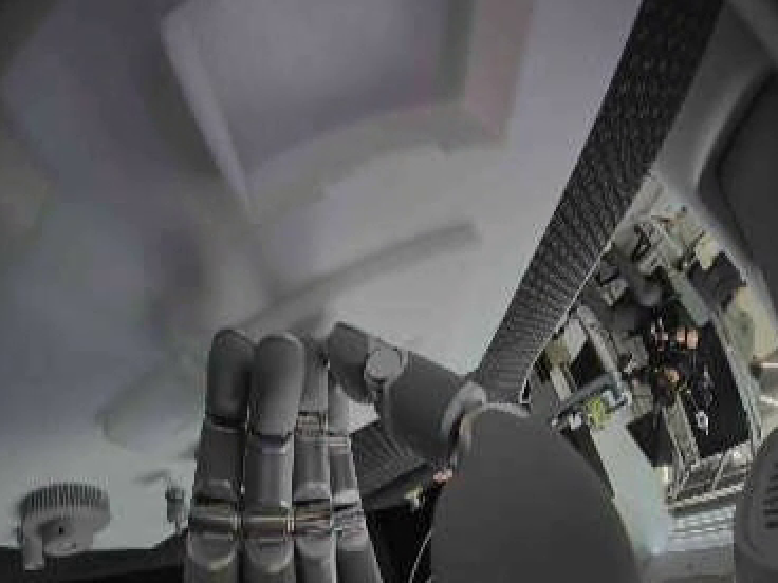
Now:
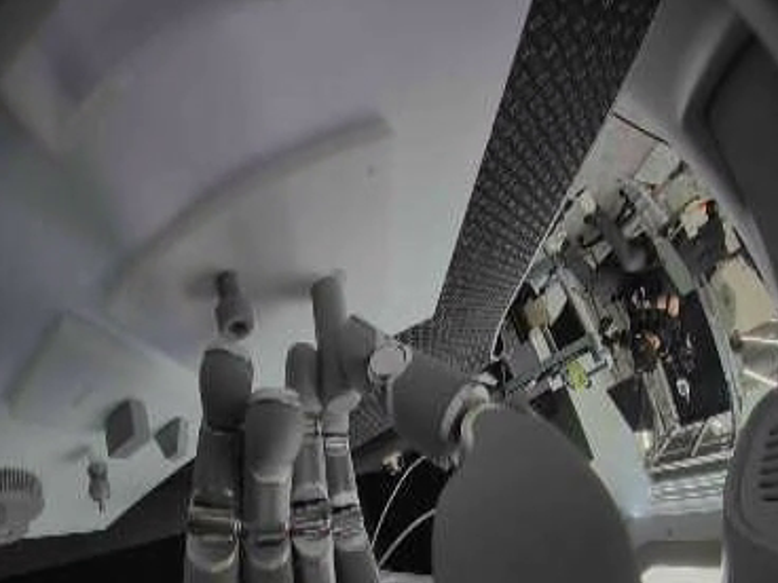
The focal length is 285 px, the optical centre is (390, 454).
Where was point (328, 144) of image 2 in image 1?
[434, 234]
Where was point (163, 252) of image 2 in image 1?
[289, 303]
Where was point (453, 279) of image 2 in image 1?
[498, 334]
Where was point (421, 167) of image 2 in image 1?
[493, 251]
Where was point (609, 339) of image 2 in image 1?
[628, 375]
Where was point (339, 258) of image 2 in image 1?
[420, 321]
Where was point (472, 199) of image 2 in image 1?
[524, 271]
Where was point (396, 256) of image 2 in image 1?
[461, 318]
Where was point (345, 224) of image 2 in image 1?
[431, 295]
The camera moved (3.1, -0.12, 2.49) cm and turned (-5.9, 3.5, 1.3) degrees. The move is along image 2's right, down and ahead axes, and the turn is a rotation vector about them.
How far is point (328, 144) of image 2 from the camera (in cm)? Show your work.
In image 1: (434, 234)
Lens distortion: too large to triangulate
Depth ≈ 7.3 cm
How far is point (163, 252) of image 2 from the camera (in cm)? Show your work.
In image 1: (289, 303)
Lens distortion: too large to triangulate
Depth ≈ 7.0 cm
